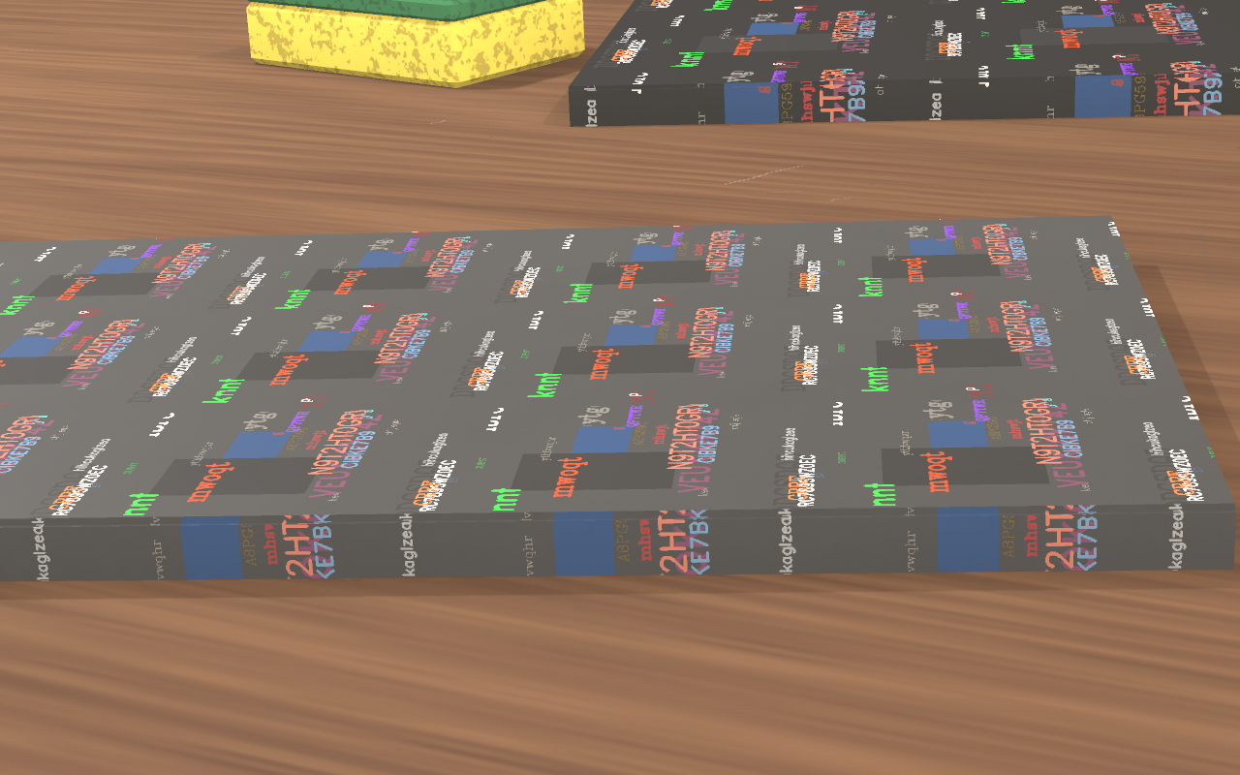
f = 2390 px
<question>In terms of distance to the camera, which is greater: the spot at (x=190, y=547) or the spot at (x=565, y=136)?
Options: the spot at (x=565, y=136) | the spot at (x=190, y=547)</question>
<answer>the spot at (x=565, y=136)</answer>
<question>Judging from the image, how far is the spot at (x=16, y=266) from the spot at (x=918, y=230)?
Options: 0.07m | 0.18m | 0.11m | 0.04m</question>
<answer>0.18m</answer>
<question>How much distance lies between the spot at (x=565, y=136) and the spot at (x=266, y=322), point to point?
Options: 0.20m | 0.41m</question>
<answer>0.20m</answer>
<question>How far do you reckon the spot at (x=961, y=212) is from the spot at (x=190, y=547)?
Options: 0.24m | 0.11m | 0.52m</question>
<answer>0.24m</answer>
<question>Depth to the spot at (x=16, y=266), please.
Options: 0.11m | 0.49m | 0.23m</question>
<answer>0.49m</answer>
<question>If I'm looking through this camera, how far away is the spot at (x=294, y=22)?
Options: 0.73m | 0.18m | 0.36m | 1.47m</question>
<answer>0.73m</answer>
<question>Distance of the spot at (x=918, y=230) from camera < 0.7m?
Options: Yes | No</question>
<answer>Yes</answer>
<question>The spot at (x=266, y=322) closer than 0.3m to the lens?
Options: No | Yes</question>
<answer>No</answer>
